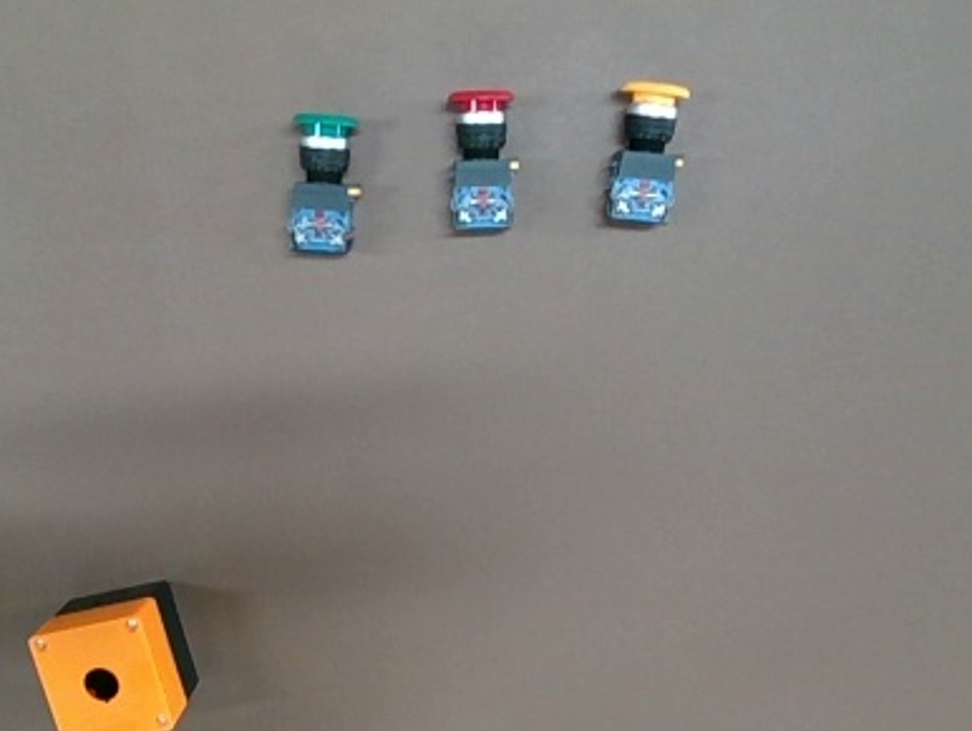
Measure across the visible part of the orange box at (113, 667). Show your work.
True size ≈ 8.7 cm
Opposite edges: (45, 689), (184, 645)
Apparent size = √((184 − 45)² + (689 − 645)²) = 146 px
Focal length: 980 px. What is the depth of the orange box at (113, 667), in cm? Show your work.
Depth = focal length × true size ÷ apparent size = 980 × 8.7 ÷ 146 = 58.4 cm
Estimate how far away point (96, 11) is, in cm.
56.5
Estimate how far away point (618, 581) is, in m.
0.643
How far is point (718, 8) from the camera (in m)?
0.561
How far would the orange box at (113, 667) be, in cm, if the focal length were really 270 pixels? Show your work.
Depth = focal length × true size ÷ apparent size = 270 × 8.7 ÷ 146 = 16.1 cm
